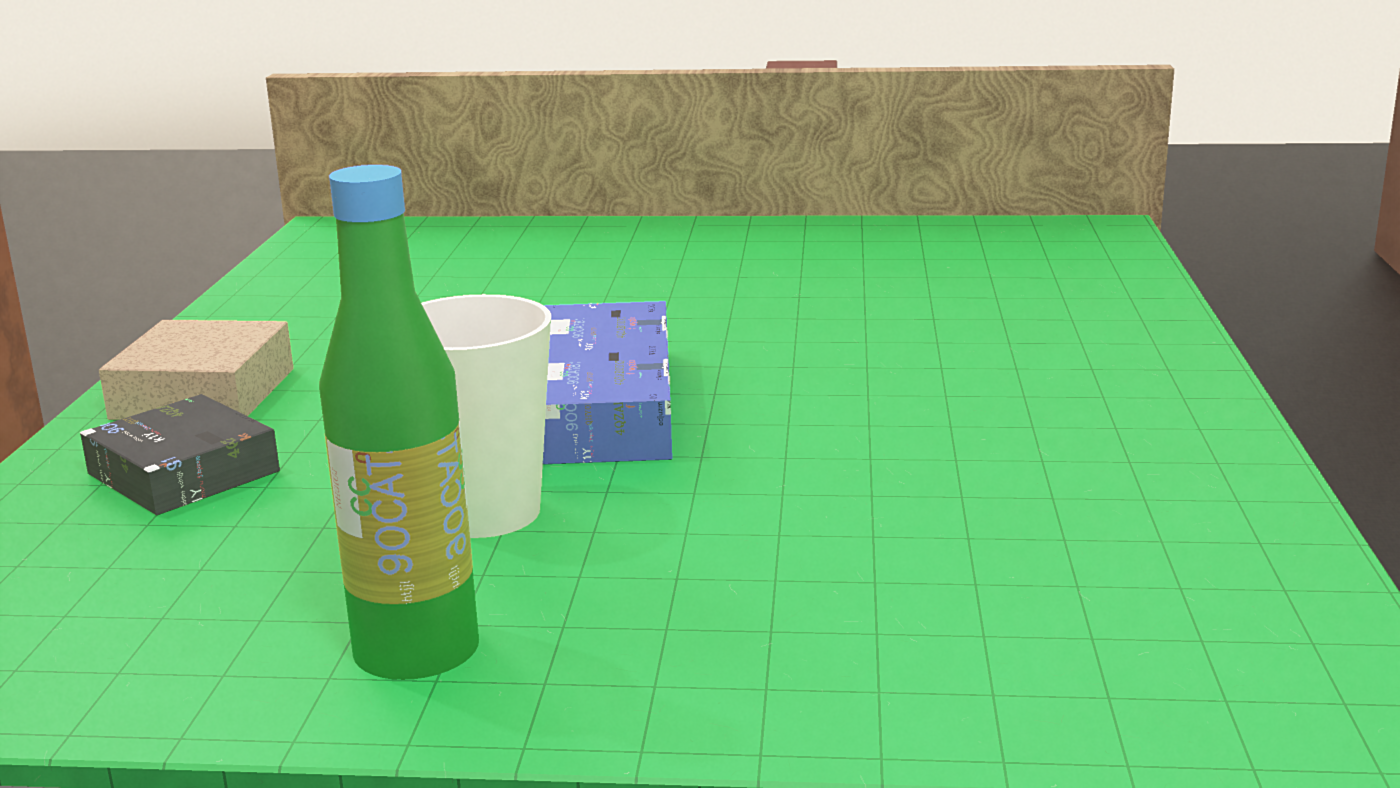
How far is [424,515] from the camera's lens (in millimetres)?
696

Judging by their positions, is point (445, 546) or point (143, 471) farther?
point (143, 471)

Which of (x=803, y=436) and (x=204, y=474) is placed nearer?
(x=204, y=474)

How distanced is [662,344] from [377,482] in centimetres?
35.7

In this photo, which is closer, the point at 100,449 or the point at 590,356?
the point at 100,449

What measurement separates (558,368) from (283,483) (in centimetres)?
18.0

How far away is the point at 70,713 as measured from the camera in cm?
70.4

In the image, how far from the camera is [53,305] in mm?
3981

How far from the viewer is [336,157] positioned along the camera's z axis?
57.35 inches

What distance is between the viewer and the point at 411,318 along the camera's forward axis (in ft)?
2.222

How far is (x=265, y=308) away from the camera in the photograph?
48.41 inches

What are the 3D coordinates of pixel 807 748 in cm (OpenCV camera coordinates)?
(4.6, 15.0, 66.5)

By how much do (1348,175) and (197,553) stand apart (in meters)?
4.669

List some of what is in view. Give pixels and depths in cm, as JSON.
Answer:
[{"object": "cup", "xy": [498, 403], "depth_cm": 81.9}, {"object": "bottle", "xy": [394, 447], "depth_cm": 68.0}]

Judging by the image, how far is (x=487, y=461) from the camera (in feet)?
2.731

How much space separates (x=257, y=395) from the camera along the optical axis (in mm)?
1038

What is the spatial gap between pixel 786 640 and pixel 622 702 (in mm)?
91

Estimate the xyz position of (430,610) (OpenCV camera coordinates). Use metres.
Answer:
(-0.123, 0.099, 0.713)
